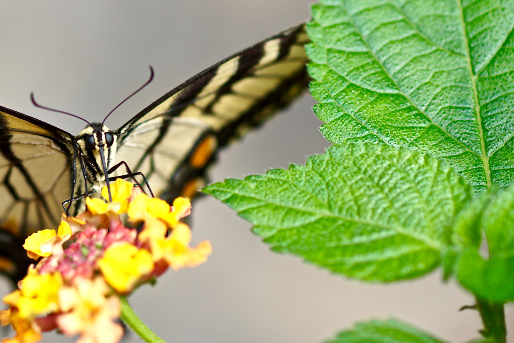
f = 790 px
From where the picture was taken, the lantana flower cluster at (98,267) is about 12 centimeters away.
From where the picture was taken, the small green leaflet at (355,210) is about 12 centimeters away.
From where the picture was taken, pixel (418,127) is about 13 centimeters away.
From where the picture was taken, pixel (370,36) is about 13 centimeters away.
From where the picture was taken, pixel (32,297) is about 12 centimeters away.
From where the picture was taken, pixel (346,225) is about 12 centimeters away.
